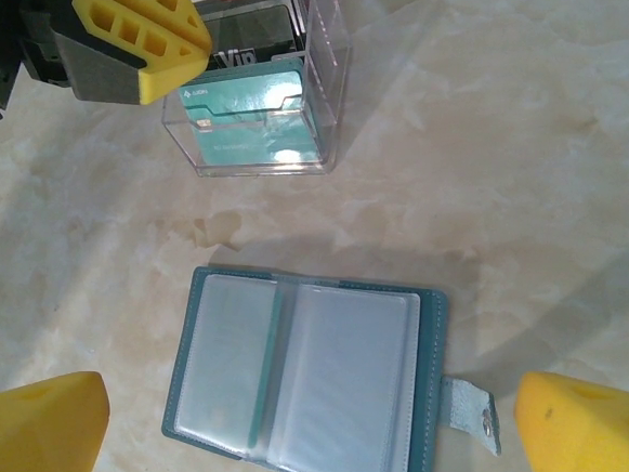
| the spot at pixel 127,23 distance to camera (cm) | 18.5 |
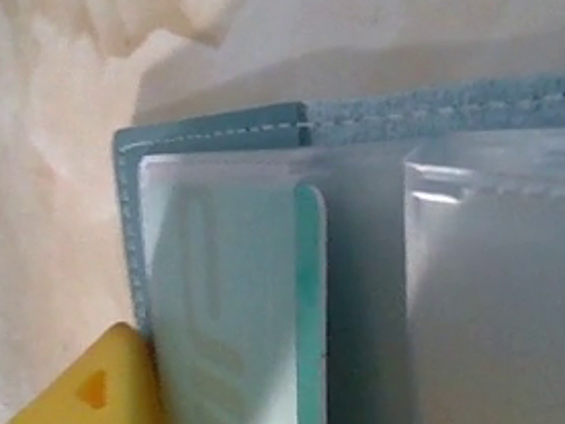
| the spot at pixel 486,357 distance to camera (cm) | 8.0 |
